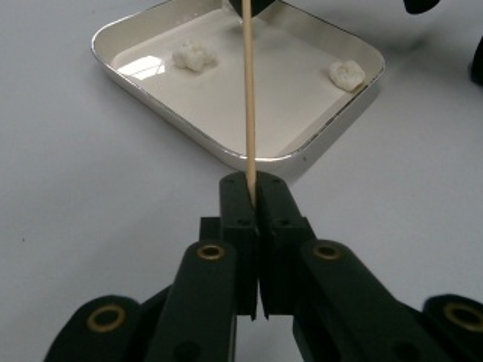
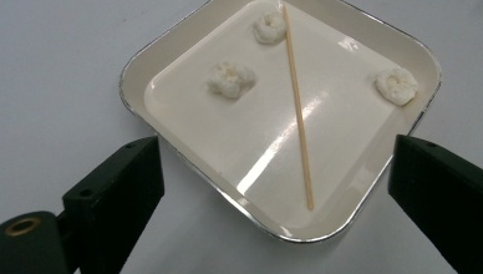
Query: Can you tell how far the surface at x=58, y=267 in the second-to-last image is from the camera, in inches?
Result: 5.1
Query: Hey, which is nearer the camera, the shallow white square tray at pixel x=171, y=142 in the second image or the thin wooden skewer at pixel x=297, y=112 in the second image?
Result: shallow white square tray
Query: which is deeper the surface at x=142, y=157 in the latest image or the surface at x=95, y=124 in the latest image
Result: surface at x=95, y=124 in the latest image
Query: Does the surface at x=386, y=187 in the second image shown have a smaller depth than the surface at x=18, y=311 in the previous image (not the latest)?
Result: No
